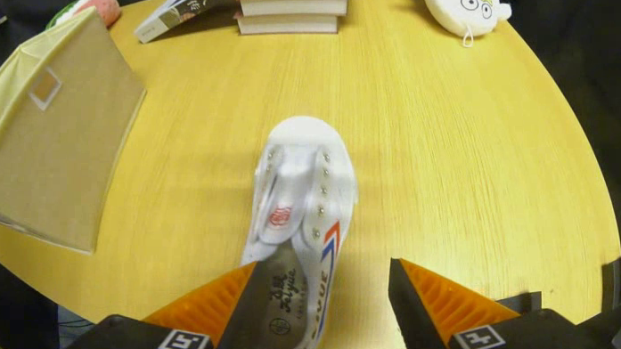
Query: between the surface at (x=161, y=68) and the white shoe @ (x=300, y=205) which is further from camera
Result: The surface at (x=161, y=68).
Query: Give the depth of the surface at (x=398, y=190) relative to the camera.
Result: 26.7 centimeters.
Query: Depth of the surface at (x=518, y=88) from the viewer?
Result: 33.1 centimeters.
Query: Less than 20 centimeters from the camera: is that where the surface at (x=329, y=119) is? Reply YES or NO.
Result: NO.
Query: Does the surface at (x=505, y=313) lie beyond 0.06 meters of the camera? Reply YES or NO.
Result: YES.
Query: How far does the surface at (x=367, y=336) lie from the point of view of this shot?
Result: 20.2 centimeters.
